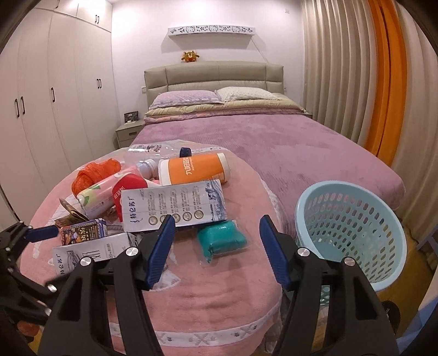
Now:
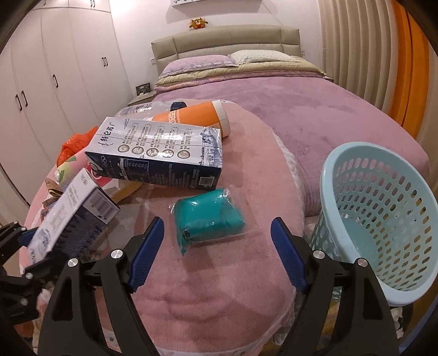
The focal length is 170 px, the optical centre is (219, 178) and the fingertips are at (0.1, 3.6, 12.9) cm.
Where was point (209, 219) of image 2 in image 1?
[225, 239]
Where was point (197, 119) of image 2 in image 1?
[206, 169]
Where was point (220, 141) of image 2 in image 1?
[221, 193]
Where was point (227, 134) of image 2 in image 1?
[226, 180]
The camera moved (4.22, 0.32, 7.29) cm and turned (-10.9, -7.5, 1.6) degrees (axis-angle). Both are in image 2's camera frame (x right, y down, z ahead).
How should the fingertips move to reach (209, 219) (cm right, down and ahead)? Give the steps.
Match in image 1: (225, 239)
Lens distortion: small
Without the rotation = (225, 239) rotated by (10.9, 7.5, -1.6) degrees = (248, 204)
Disparity in x = 248 − 209 = 39 px
Pixels from centre = 248 − 219 = 29 px
Depth = (focal length × move right − pixels from centre × move ahead) / disparity = (170 × 4.22 − 29 × 7.29) / 39 = (717.4 − 211.41) / 39 = 505.99 / 39 = 13.0 cm
Right of the camera = (x − centre x) × depth / focal length = (209 − 219) × 13.0 / 170 = -0.8 cm
Down from the camera = (y − centre y) × depth / focal length = (219 − 178) × 13.0 / 170 = 3.1 cm
From the fingertips = (right, down, depth) − fingertips = (-0.8, 3.1, 13.0) − (0.1, 3.6, 12.9) = (-0.9, -0.5, 0.1) cm
If I closed now, would that point be between the fingertips? yes
